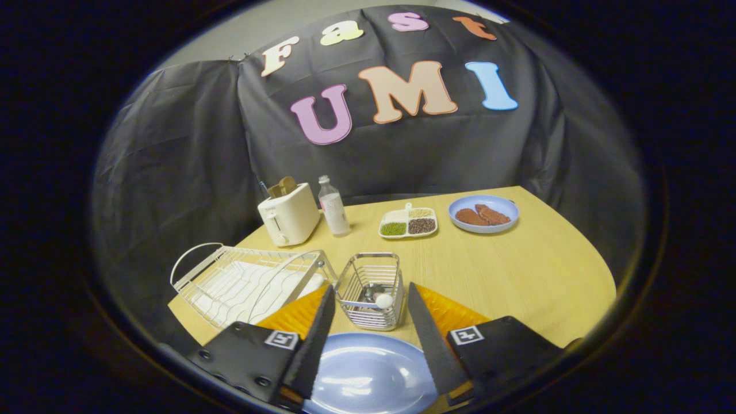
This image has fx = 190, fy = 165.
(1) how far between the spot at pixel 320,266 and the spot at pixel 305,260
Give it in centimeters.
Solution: approximately 13.8 cm
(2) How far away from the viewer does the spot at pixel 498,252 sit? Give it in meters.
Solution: approximately 0.312 m
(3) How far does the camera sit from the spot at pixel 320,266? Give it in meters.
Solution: approximately 0.312 m
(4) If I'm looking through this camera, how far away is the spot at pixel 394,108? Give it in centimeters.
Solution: approximately 61.0 cm
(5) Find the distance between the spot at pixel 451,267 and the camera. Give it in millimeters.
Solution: approximately 320 mm
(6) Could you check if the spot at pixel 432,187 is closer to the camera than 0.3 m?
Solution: no
